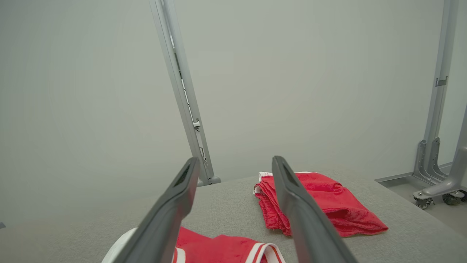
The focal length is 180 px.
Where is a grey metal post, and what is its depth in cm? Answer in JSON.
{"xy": [164, 15], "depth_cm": 59.6}
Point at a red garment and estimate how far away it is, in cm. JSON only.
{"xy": [352, 219], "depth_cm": 24.6}
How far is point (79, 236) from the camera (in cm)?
35.7
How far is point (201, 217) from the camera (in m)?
0.343
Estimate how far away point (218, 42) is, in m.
0.627
